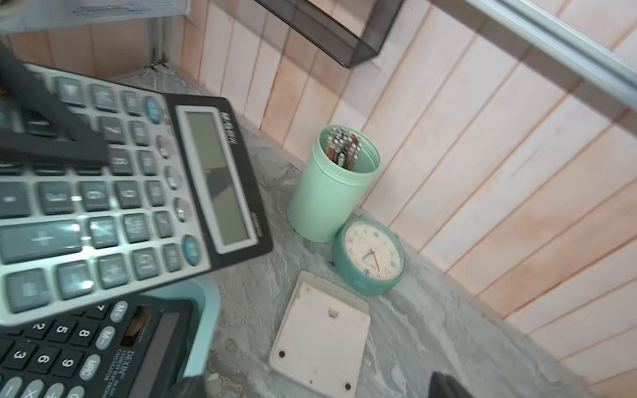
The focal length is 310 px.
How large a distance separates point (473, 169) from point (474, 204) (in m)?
0.062

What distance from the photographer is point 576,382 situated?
56.6 centimetres

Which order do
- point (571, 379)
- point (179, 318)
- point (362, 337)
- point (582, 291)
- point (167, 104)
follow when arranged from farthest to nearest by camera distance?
1. point (571, 379)
2. point (582, 291)
3. point (362, 337)
4. point (179, 318)
5. point (167, 104)

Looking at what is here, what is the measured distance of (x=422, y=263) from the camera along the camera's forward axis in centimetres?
61.5

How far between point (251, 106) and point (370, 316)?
502 millimetres

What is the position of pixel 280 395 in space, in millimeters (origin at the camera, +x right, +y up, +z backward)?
(-46, -224, -371)

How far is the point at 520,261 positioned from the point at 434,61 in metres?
0.354

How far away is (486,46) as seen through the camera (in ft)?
1.516

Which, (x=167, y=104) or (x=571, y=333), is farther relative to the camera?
(x=571, y=333)

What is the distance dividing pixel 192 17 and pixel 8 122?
0.682 meters

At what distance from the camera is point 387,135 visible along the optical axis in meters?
0.590

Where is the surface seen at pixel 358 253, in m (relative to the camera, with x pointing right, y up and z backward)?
(0.067, -0.085, -0.517)

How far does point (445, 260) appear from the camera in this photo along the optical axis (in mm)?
625

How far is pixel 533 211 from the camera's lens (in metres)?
0.510

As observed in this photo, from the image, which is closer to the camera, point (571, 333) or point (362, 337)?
point (362, 337)

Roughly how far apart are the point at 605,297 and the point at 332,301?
446 mm

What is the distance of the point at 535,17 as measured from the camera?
0.393 meters

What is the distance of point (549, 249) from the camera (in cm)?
51.8

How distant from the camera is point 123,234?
0.172 m

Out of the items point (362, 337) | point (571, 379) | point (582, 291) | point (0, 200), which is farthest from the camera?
point (571, 379)

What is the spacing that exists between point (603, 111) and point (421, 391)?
435mm

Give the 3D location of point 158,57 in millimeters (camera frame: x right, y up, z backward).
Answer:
(-349, 287, -701)
